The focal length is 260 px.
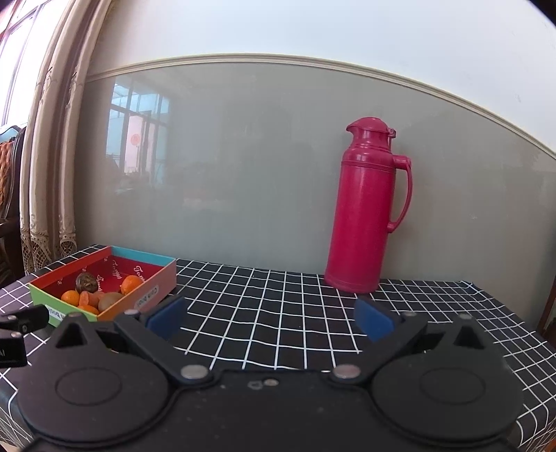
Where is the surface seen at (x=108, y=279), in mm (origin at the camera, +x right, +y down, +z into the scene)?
(-342, 90, 461)

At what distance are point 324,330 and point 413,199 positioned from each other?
454 mm

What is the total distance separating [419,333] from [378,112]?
67.2 centimetres

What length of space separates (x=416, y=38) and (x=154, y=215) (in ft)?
3.19

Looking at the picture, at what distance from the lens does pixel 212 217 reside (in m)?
0.67

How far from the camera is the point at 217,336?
14.08 inches

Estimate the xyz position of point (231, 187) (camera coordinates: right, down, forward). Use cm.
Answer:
(-10.4, -12.6, 65.4)

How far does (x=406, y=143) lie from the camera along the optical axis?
0.60 m

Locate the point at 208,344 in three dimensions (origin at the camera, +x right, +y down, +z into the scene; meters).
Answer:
(-0.089, 0.152, 0.334)

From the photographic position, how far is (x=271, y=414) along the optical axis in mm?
43

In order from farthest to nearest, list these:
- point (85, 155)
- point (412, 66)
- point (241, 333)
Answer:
point (85, 155)
point (412, 66)
point (241, 333)

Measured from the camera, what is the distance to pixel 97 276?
0.45 metres

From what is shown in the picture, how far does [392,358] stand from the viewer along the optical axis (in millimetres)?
62

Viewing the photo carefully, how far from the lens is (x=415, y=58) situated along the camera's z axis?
0.55 metres

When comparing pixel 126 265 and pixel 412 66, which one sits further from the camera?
pixel 412 66

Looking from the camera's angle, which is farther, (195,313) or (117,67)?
(117,67)

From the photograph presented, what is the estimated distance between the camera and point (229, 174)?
0.65m

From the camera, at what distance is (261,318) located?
426mm

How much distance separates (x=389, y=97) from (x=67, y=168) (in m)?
0.96

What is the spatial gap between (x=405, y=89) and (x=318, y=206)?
43.0cm

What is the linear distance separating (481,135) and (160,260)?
0.96 metres

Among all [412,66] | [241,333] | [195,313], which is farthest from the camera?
[412,66]
